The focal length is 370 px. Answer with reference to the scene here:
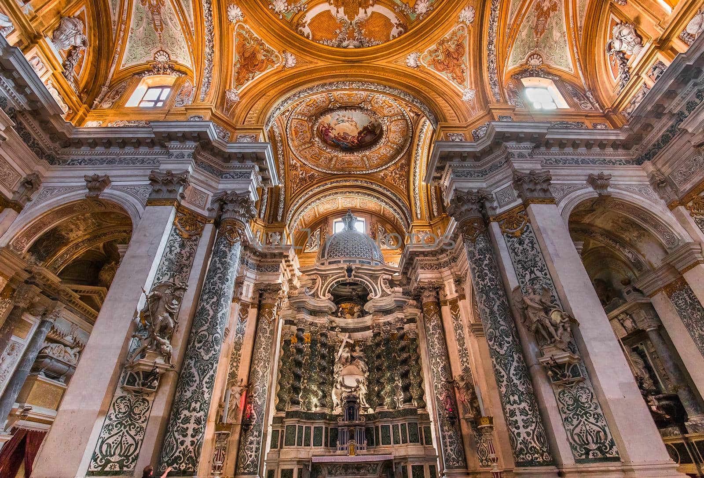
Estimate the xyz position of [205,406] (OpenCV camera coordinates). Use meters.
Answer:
(-2.59, 2.97, 6.47)

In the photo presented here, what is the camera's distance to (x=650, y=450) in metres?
5.56

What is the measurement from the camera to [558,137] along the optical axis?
9.34 metres

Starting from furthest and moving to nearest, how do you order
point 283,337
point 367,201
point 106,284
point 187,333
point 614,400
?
point 367,201 > point 283,337 > point 106,284 > point 187,333 > point 614,400

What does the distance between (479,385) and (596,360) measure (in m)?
4.91

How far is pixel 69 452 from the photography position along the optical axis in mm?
5453

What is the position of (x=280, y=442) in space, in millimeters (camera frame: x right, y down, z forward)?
(-2432, 6972, 12547)

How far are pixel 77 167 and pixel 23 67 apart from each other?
2271mm

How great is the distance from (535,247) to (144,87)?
1185 centimetres

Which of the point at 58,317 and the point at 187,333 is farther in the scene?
the point at 58,317

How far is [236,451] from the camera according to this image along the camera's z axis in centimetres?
1039

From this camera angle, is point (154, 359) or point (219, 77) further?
point (219, 77)

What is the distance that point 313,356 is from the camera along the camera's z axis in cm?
1473

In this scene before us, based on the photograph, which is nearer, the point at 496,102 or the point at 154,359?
the point at 154,359

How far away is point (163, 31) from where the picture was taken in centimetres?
1124

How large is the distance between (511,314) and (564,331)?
110 cm

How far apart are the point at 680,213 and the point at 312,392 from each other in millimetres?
12398

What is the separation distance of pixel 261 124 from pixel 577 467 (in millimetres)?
10477

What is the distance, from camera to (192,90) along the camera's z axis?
10797 mm

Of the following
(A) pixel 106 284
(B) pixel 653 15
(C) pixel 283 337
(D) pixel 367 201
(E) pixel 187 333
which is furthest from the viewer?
(D) pixel 367 201

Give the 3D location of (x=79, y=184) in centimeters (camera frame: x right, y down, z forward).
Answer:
(-639, -127, 861)

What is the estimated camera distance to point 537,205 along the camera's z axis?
26.8 feet

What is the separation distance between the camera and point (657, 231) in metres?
8.53
